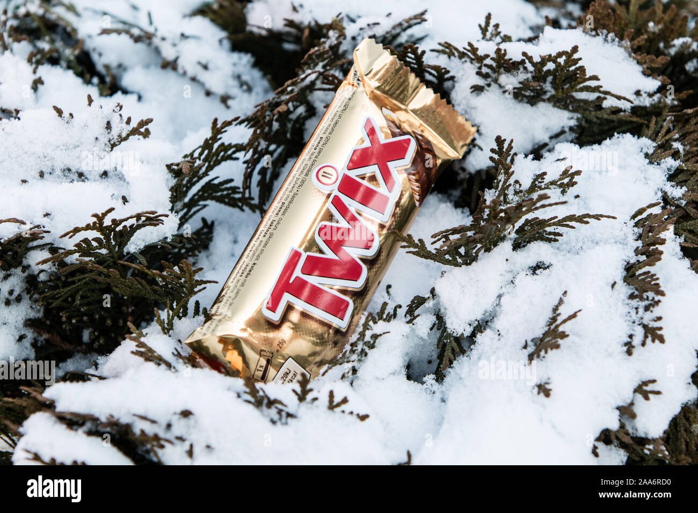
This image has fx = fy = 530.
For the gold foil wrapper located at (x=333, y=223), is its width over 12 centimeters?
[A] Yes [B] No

[B]

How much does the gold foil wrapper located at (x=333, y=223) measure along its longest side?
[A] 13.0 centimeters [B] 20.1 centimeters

[A]

